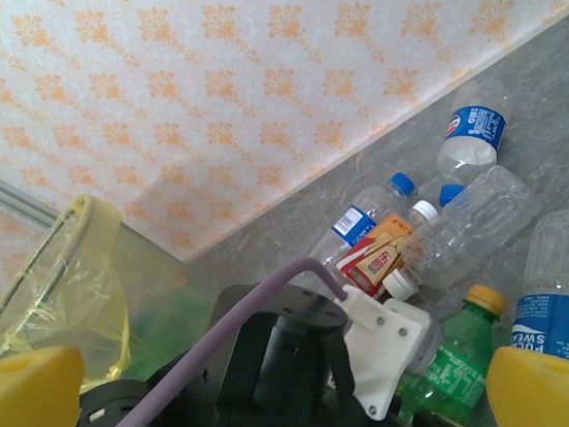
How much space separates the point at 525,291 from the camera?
32.7cm

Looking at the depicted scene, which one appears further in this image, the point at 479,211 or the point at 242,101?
the point at 242,101

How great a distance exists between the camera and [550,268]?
316mm

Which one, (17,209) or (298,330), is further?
(17,209)

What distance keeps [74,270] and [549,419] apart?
0.468 metres

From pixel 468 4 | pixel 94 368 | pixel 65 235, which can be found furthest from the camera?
pixel 65 235

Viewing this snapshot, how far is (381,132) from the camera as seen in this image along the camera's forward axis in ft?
2.122

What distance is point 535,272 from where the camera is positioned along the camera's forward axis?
323mm

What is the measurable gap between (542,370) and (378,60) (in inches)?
23.27

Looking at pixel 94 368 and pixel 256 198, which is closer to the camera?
pixel 94 368

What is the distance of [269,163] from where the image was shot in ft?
2.456

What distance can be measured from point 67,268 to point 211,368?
31.3 cm

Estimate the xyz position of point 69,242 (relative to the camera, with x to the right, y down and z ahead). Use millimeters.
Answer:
(-243, 33, 453)

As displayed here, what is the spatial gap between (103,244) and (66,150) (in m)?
0.355

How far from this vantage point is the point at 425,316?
10.67 inches

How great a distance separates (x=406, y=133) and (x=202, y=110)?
13.15 inches

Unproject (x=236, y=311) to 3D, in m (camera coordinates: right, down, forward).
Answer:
(-0.022, 0.044, 0.181)

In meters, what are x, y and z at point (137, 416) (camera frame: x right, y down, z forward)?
(-0.053, 0.074, 0.145)

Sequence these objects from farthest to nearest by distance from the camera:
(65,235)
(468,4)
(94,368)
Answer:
(65,235), (468,4), (94,368)

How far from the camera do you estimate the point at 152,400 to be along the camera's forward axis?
149 mm

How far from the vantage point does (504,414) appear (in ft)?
0.287

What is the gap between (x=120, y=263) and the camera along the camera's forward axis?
1.641ft

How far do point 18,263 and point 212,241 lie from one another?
0.381 m
